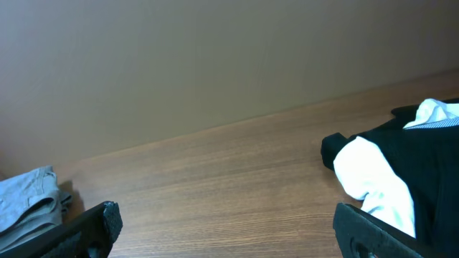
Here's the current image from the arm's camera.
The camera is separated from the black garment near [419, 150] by 12.6 in.
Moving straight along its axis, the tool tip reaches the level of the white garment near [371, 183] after 6.3 in.
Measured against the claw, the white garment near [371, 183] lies right.
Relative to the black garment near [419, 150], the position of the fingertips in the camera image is lower.
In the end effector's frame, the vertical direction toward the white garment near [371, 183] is down.
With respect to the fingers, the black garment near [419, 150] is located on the right.
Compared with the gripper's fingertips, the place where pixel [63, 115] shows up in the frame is higher.
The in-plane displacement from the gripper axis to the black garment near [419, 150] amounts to 10.5 in right and 3.6 in down.
